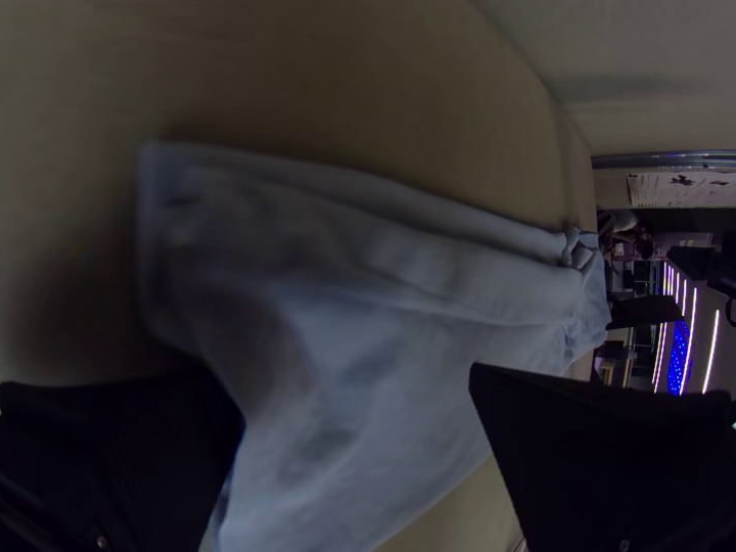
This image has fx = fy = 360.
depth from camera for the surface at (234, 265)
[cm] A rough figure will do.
10 cm

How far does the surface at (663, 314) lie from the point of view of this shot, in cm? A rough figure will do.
96 cm

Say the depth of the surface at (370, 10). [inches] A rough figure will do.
6 in

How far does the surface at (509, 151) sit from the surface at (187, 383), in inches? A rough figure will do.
12 in

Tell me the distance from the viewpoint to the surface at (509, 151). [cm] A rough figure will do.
28 cm

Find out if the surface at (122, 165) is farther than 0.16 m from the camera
no

